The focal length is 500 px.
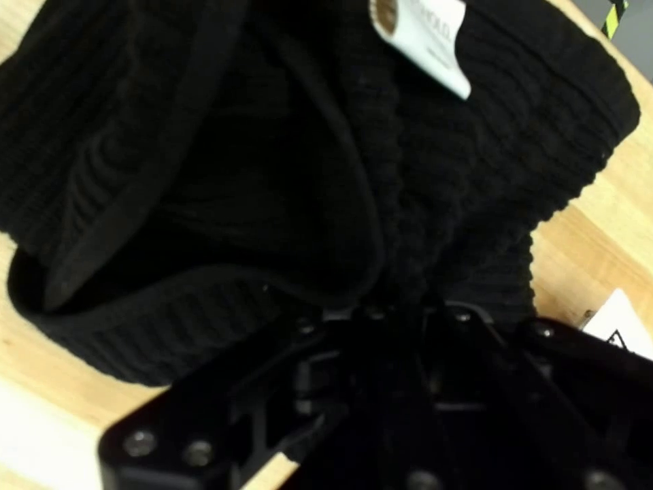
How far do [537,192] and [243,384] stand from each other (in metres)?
0.130

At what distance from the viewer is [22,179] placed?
0.457 ft

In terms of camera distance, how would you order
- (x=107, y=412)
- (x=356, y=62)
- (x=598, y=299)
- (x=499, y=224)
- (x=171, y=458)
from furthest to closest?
(x=598, y=299) > (x=107, y=412) > (x=499, y=224) > (x=356, y=62) > (x=171, y=458)

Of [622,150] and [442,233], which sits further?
[622,150]

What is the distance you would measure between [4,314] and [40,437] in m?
0.050

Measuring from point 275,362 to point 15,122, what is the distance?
102 millimetres

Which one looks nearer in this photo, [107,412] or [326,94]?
[326,94]

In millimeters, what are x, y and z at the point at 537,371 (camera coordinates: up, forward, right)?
(-25, 101, 42)

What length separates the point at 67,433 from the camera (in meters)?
0.194

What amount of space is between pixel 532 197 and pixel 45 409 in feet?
0.657

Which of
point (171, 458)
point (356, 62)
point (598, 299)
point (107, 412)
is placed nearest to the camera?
point (171, 458)

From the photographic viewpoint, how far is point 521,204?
179 millimetres

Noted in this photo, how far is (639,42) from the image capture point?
1832 mm

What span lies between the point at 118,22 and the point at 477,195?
0.409 ft

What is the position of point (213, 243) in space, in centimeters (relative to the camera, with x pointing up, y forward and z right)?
(0.0, 15.1, -3.5)

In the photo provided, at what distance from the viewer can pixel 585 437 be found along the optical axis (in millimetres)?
80

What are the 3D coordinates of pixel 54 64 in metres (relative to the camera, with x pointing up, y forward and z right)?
(0.051, 0.139, -0.078)

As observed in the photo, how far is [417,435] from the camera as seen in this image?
0.258ft

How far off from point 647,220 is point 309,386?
28.1 cm

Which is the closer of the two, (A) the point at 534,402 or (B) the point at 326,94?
(A) the point at 534,402

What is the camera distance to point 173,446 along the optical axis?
0.082 metres

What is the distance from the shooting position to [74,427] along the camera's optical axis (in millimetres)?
195

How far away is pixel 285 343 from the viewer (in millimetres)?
113
